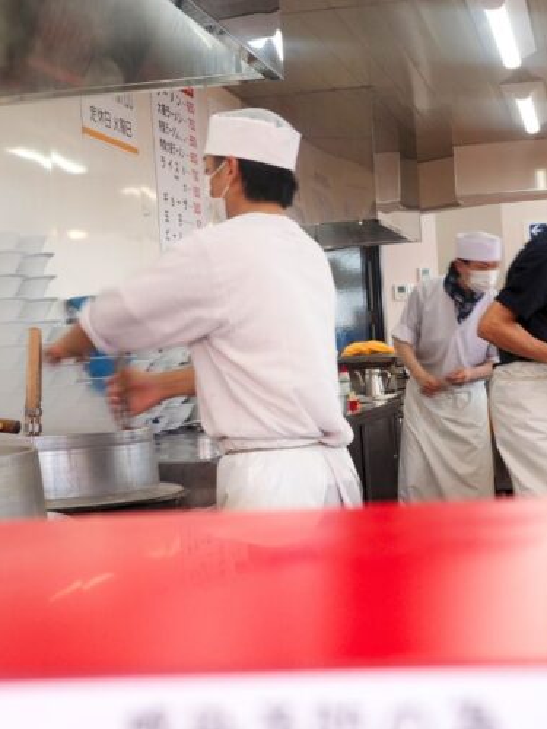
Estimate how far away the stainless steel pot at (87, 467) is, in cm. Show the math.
Opposite edges: (40, 473), (155, 449)
Actual span ~ 27.6 cm
Span in the image = sqrt((155 - 40)**2 + (473 - 449)**2) = 117 px
Focal length ~ 1050 px
Depth = focal length * actual span / span in the image = 1050 * 27.6 / 117 = 247.7 cm
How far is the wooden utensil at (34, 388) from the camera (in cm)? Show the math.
Opposite edges: (36, 327), (32, 436)
Actual span ~ 27.6 cm
Span in the image = sqrt((36 - 32)**2 + (436 - 327)**2) = 109 px
Depth = focal length * actual span / span in the image = 1050 * 27.6 / 109 = 265.9 cm
